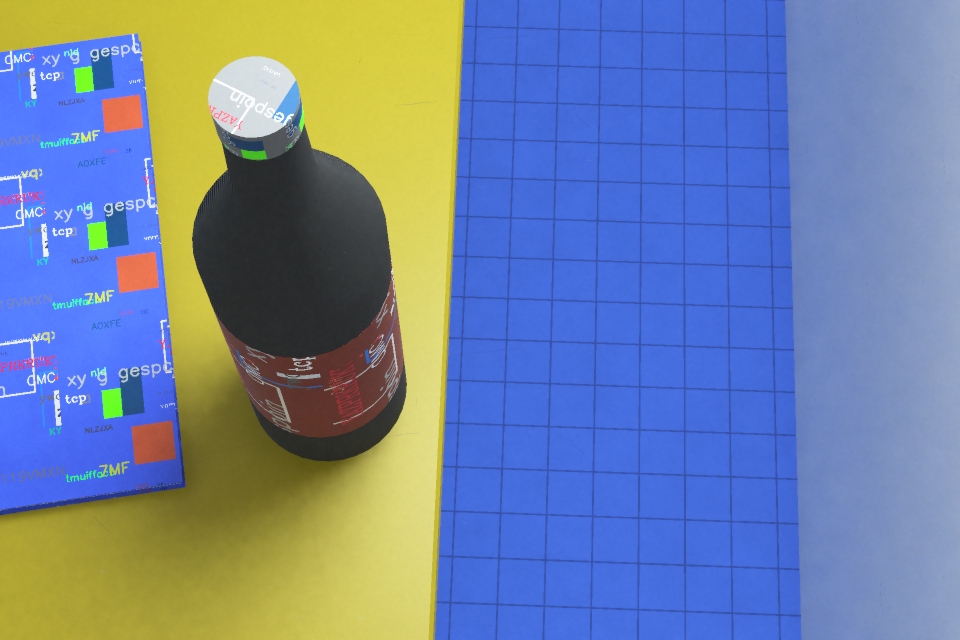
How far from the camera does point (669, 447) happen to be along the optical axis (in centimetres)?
184.0

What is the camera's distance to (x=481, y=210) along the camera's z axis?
6.350 feet

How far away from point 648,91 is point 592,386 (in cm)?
35.5

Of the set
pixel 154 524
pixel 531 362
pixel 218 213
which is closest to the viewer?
pixel 218 213

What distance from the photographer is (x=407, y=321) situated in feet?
2.876

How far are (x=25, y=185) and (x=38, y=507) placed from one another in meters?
0.166

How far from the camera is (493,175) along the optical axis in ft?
6.398

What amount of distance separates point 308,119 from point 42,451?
217 mm

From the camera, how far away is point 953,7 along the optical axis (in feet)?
4.070

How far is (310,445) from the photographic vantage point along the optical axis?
828mm

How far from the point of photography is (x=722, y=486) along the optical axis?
1.826 metres

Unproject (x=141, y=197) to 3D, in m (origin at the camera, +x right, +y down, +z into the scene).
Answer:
(-0.170, -0.062, 0.891)

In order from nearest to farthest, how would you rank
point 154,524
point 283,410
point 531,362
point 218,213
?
point 218,213 → point 283,410 → point 154,524 → point 531,362

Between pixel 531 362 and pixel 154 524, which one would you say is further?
pixel 531 362

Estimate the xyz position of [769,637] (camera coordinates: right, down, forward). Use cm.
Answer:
(28.9, 31.7, 177.1)

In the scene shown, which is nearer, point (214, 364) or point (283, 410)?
point (283, 410)

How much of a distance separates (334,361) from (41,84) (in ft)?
0.943

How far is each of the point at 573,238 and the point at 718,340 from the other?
7.56 inches

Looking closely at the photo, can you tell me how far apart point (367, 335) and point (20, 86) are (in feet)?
0.975

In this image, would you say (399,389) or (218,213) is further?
(399,389)

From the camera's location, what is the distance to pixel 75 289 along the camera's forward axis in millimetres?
873

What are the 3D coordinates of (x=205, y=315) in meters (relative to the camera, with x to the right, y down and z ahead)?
(-0.136, -0.002, 0.878)

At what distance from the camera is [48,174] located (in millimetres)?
895
